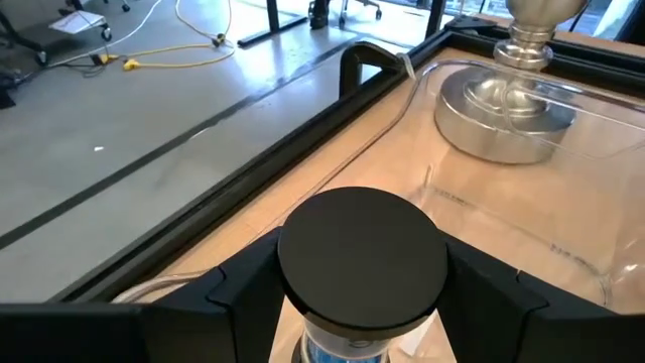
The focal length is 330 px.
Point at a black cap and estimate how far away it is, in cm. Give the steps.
Position in the image: (364, 258)
Edge pixels: (279, 263), (446, 263)
Apparent span = 446 - 279 = 167 px
Physical span ≈ 4.4 cm
Depth = focal length * physical span / apparent span = 330 * 4.4 / 167 = 8.7 cm
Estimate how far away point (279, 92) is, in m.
2.068
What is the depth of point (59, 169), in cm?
155.0
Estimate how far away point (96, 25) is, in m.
2.478
